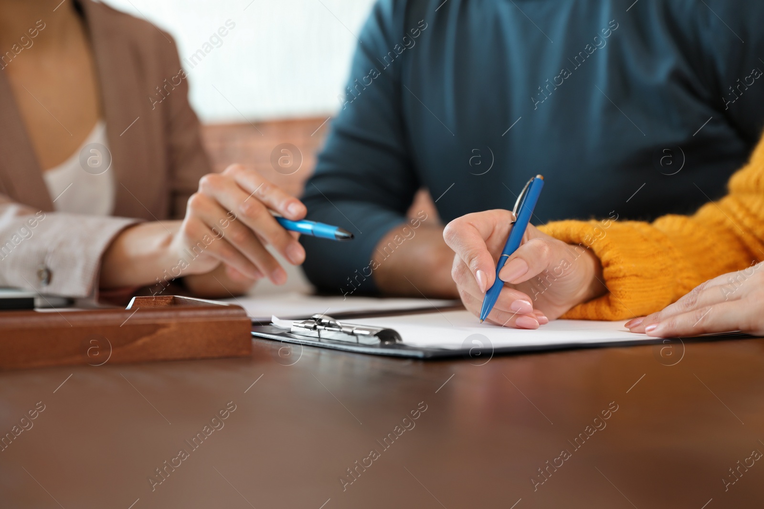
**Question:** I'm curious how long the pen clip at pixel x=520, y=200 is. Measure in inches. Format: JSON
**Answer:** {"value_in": 1.5}

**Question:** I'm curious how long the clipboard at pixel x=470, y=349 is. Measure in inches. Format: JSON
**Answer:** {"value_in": 13.2}

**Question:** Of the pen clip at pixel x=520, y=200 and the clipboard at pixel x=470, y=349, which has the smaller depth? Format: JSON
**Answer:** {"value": "clipboard"}

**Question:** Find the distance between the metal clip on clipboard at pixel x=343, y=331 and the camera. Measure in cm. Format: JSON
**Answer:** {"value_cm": 60.4}

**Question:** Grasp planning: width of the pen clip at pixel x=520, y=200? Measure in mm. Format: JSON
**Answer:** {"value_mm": 6}

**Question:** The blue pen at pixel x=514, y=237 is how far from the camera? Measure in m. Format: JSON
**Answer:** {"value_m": 0.652}

